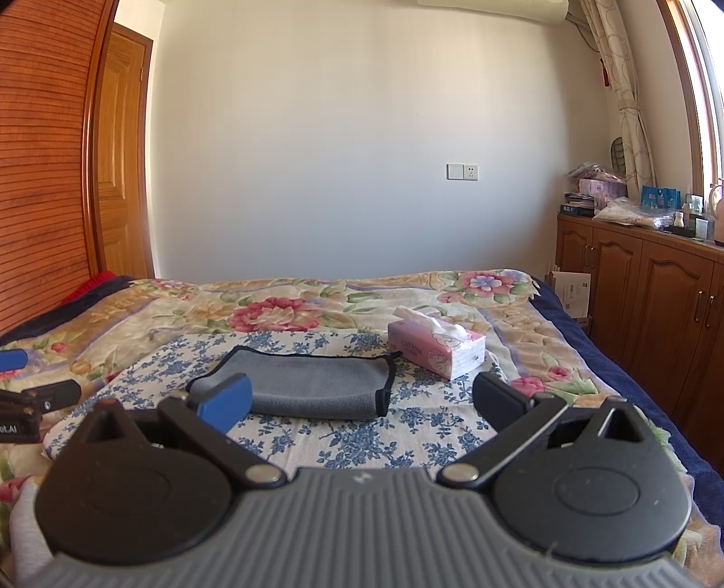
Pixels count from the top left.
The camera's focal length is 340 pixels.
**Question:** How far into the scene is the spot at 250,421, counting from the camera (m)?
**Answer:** 0.40 m

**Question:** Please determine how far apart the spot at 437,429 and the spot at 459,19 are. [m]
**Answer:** 2.06 m

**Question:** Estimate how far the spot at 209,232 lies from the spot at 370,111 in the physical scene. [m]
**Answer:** 1.17 m

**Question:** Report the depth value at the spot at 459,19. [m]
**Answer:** 1.37 m

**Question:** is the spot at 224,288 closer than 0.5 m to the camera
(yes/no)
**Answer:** no

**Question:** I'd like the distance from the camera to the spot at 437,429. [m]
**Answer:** 0.39 m

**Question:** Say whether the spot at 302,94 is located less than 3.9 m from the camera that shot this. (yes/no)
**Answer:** yes

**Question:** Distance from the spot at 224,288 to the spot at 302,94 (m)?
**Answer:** 1.20 m

